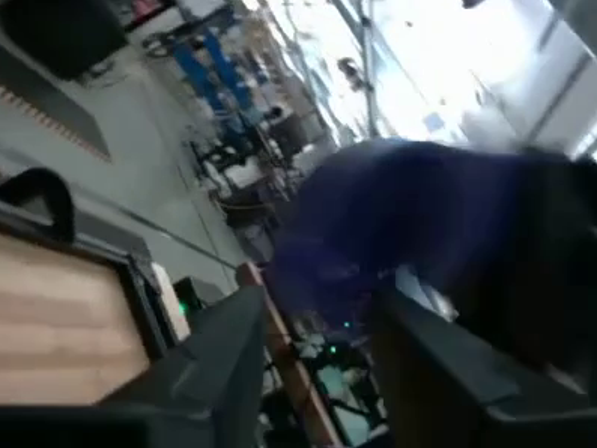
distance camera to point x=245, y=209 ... 5.86 metres
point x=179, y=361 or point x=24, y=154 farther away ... Point x=24, y=154
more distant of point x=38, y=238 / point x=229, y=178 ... Point x=229, y=178
